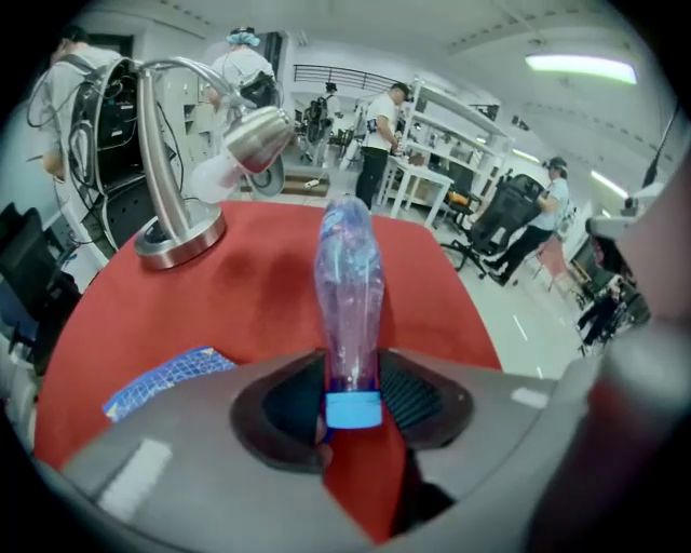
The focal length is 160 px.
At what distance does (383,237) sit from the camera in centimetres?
26.8

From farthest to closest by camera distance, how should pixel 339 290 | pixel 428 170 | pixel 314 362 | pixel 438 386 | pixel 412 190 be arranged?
pixel 412 190, pixel 428 170, pixel 339 290, pixel 314 362, pixel 438 386

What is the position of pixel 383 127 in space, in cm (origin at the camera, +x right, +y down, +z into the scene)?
(37.7, -143.8, 132.3)

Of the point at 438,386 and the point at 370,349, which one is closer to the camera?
the point at 438,386

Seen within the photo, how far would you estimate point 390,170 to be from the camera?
2209 mm

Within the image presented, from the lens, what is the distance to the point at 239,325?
0.129 meters

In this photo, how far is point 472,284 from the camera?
1.494m

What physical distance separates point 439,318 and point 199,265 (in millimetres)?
300

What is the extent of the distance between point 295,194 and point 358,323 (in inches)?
99.85

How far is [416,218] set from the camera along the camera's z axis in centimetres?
235.8

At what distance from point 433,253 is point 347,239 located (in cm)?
20.3

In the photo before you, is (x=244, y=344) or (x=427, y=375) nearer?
(x=427, y=375)

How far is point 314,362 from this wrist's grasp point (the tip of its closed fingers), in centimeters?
3.7

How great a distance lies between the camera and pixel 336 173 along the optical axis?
265.8 cm

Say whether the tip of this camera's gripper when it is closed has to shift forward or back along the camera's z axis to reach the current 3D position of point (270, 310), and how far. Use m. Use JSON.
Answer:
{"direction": "forward", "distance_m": 0.036}

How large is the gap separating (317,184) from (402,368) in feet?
8.964

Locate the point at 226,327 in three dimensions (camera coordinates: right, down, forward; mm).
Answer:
(-109, 53, 124)

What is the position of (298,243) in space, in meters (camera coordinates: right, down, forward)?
(-0.067, -0.036, 0.221)

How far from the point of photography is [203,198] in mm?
133

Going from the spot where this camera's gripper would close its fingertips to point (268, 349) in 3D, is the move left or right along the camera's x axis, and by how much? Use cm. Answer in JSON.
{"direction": "left", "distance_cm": 7.4}

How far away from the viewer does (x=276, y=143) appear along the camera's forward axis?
0.123 m

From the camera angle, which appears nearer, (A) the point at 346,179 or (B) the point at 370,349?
(B) the point at 370,349

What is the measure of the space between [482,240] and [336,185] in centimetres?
244.0

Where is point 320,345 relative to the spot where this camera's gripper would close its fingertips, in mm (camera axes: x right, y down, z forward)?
(-31, 12, 23)

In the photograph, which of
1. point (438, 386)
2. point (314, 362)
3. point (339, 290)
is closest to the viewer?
point (438, 386)

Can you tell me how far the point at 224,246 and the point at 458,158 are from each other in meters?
3.494

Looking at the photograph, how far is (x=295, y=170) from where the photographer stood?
2496mm
